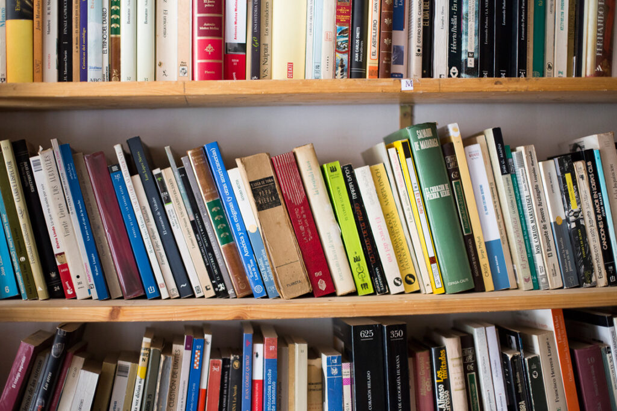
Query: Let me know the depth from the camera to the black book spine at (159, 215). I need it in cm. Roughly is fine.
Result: 78 cm.
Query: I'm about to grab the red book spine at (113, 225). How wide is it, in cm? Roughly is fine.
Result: 2 cm.
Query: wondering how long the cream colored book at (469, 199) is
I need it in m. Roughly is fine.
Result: 0.23 m.
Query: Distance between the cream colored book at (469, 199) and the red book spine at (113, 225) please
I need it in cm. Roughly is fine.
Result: 47 cm.
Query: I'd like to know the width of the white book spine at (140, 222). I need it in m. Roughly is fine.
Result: 0.01 m.
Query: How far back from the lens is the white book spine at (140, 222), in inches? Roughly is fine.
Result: 30 in.
